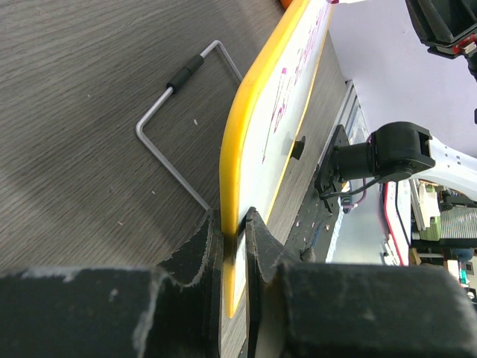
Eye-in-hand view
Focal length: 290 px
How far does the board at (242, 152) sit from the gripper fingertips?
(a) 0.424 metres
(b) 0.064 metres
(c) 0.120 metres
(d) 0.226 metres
b

